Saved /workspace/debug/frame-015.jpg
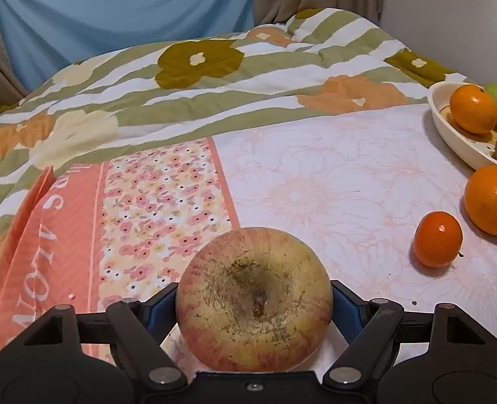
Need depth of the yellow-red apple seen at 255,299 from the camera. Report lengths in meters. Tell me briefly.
Somewhere near 0.114 metres.
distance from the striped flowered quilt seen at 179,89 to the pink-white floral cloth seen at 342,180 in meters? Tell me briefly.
Estimated: 0.646 metres.
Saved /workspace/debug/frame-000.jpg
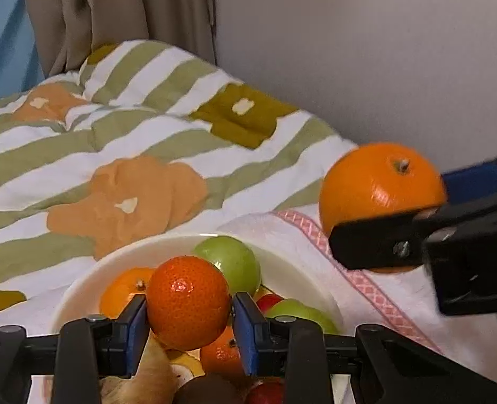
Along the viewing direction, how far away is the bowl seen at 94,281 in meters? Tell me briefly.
About 0.270 metres from the camera.
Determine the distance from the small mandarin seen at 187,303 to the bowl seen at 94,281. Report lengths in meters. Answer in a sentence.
The distance is about 0.167 metres.
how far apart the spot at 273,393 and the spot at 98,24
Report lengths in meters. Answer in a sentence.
They're about 1.112 metres apart.
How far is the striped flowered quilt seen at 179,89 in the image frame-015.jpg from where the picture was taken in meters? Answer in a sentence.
The camera is 0.763 metres from the striped flowered quilt seen at 179,89 in the image frame-015.jpg.
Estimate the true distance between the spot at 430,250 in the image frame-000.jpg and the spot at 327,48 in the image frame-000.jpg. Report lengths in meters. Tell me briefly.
approx 1.019 metres
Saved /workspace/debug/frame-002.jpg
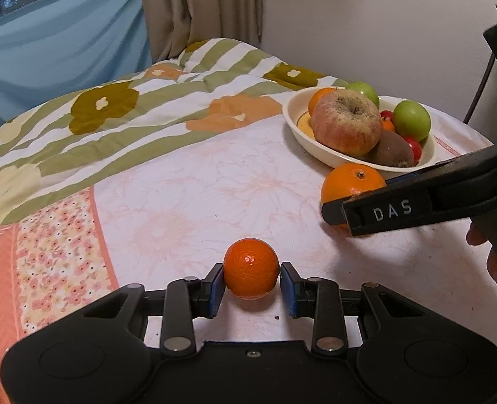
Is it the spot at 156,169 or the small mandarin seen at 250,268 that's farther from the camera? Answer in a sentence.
The more distant is the spot at 156,169.
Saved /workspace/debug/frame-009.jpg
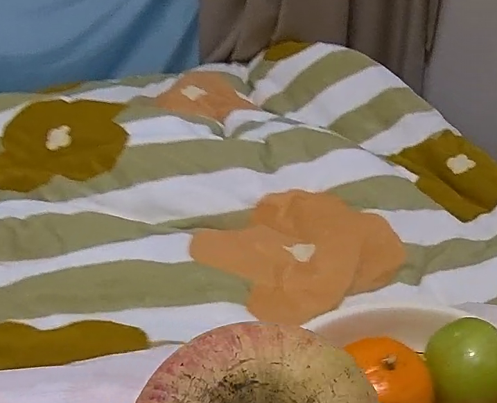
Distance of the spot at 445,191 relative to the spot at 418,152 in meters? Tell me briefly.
Straight line: 0.122 metres.
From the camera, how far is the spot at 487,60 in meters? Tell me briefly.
About 1.140 metres.
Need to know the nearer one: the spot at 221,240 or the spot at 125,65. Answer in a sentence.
The spot at 221,240 is closer to the camera.
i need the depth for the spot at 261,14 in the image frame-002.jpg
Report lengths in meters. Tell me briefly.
About 1.179 metres.
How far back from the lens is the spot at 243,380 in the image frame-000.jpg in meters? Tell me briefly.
Somewhere near 0.221 metres.
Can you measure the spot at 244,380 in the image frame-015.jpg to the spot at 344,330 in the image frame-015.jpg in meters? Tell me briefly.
Just about 0.072 metres.
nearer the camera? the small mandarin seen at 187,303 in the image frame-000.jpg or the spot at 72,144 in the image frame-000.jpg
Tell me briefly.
the small mandarin seen at 187,303 in the image frame-000.jpg
